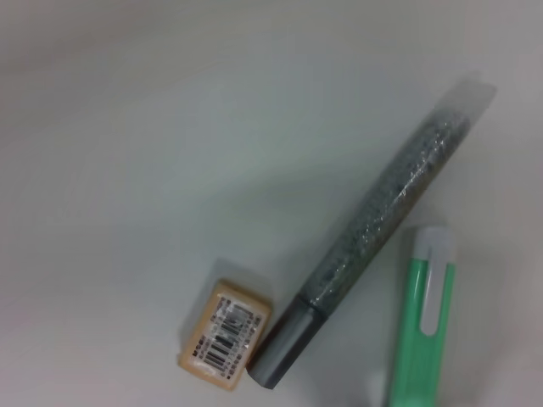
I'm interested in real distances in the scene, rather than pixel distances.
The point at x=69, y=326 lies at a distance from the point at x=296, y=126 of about 0.11 m.
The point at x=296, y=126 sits 0.19 m from the camera.
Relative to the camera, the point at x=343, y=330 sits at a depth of 0.19 m.
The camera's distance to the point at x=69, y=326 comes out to 0.19 m.
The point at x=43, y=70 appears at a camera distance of 0.19 m.
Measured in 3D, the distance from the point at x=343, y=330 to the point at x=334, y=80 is 0.09 m.
